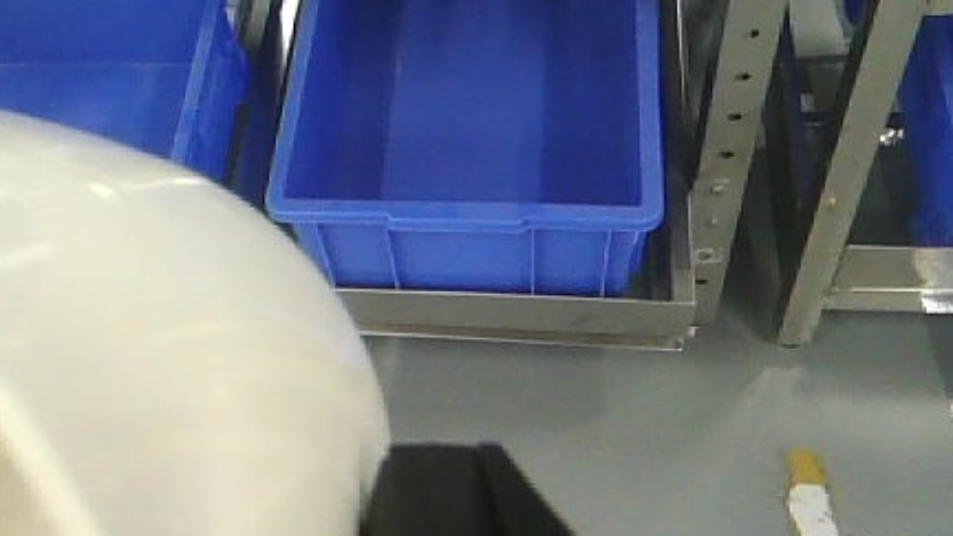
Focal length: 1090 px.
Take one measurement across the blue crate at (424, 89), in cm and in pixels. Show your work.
Real size ≈ 33.4 cm
Endpoints: (290, 89), (658, 89)
Size in pixels = 658 - 290 = 368 px
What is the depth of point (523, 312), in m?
1.062
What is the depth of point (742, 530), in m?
1.085
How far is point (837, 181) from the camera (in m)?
0.993
